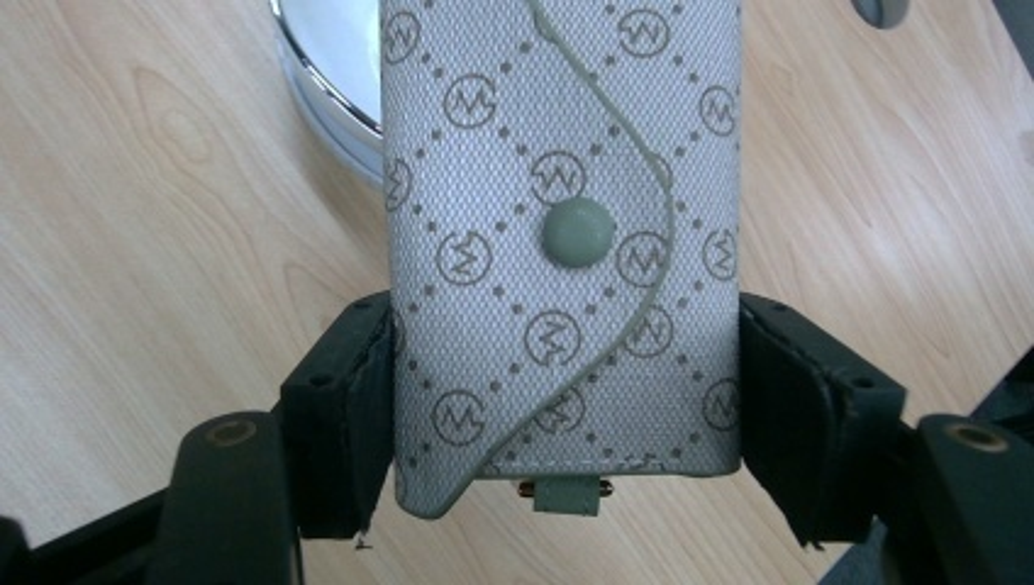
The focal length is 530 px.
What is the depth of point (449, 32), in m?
0.08
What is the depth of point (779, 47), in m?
0.30
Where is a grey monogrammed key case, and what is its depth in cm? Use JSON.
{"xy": [562, 244], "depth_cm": 8.0}
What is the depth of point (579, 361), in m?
0.08
